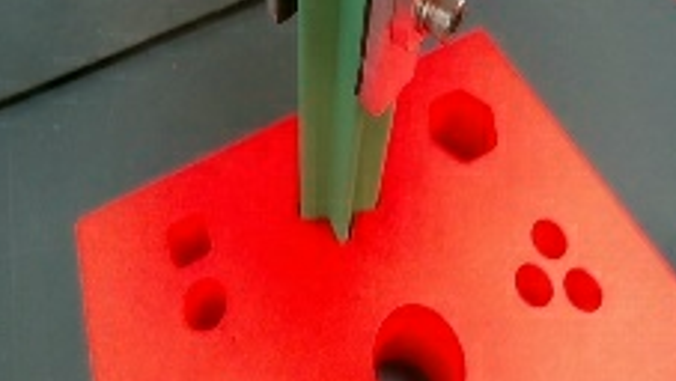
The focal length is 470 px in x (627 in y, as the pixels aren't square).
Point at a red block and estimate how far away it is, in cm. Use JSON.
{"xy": [323, 358], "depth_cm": 18.4}
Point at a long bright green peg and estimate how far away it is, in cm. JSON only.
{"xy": [332, 61], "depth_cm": 15.2}
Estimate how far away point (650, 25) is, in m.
0.34
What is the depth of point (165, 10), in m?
0.34
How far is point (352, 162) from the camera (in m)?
0.17
